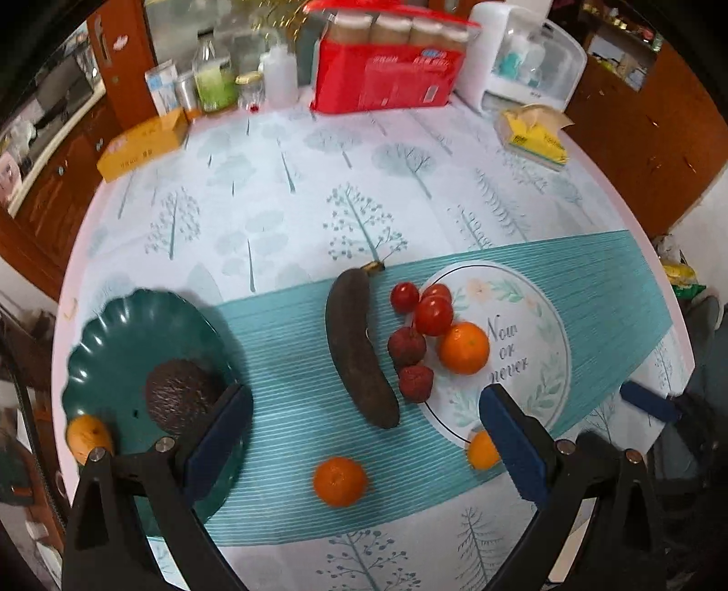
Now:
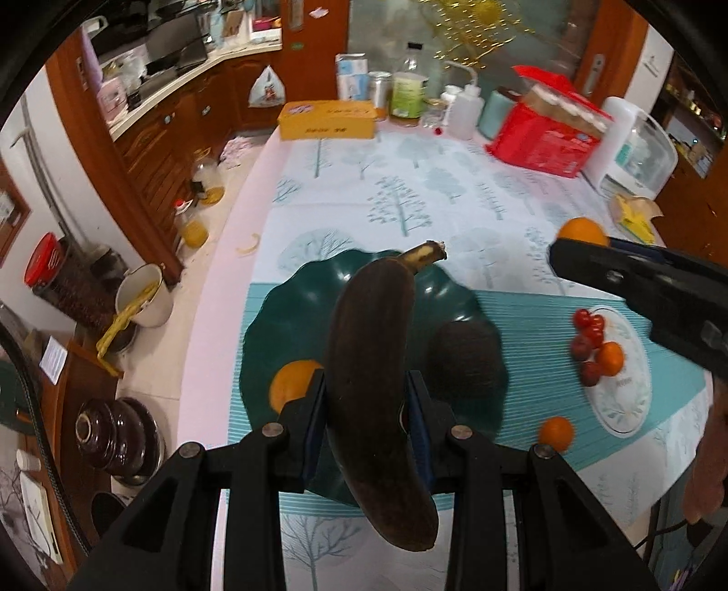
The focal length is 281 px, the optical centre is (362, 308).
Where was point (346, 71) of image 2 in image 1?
[156, 85]
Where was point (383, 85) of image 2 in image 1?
[188, 85]
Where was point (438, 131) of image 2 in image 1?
[254, 108]
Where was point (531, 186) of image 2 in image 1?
[364, 132]
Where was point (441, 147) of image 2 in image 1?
[250, 126]
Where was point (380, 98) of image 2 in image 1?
[191, 100]
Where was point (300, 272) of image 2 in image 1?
[83, 333]
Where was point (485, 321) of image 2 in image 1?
[216, 347]
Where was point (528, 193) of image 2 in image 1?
[355, 141]
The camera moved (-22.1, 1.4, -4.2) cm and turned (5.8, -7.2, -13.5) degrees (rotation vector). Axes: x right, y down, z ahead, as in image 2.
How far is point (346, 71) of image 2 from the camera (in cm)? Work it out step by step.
In image 1: (156, 85)
Lens distortion: too large to triangulate
Depth by eye ~ 43.1 cm
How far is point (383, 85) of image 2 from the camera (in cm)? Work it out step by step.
In image 1: (188, 85)
Lens distortion: too large to triangulate
Depth by eye ~ 43.3 cm
